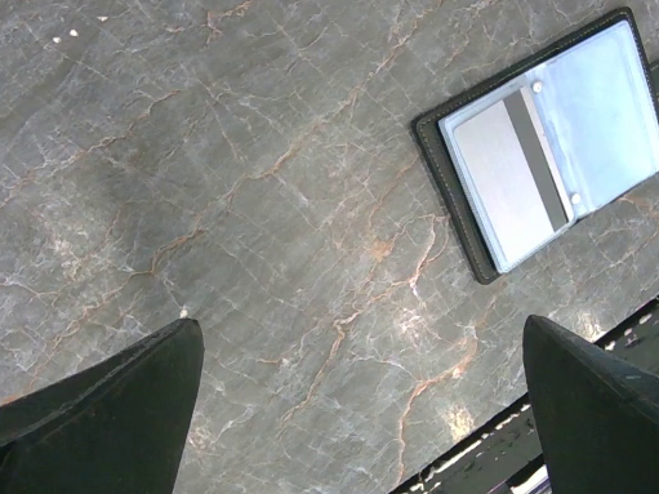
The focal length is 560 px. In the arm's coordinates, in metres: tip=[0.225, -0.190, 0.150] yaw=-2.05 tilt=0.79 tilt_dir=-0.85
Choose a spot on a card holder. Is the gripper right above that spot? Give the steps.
Card holder: pixel (592, 152)
Going straight down, the gripper lands at: (266, 254)
Error right in the image ≈ 0.195 m
Error up in the image ≈ 0.050 m
Image right, in the arm's axes = (cos(yaw), sin(yaw)) = (cos(-2.05), sin(-2.05)) = (-0.461, -0.887)
Image up, in the arm's axes = (-sin(yaw), cos(yaw)) = (0.887, -0.461)
Move = error right × image right + error up × image up = 0.195 × (-0.461, -0.887) + 0.050 × (0.887, -0.461) = (-0.046, -0.196) m
New position = tip + move = (0.225, -0.190) + (-0.046, -0.196) = (0.179, -0.386) m
Length of the move = √((-0.046)² + (-0.196)²) = 0.201 m
Lined up (within 0.02 m)? 0.201 ≥ 0.02, so no
